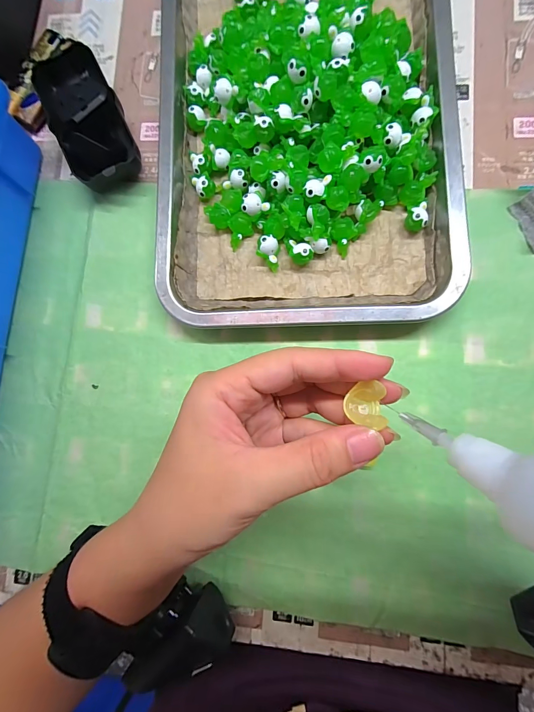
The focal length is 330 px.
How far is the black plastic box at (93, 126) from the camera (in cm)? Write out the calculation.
Endpoints: (54, 54), (119, 186)
Real span ≈ 11.2 cm
Span in the image = √((119 − 54)² + (186 − 54)²) = 147 px
Depth = focal length × real span / span in the image = 330 × 11.2 / 147 = 25.1 cm
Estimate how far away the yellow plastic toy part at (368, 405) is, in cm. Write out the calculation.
Endpoints: (374, 380), (374, 430)
Real span ≈ 2.3 cm
Span in the image = 430 − 380 = 50 px
Depth = focal length × real span / span in the image = 330 × 2.3 / 50 = 15.2 cm
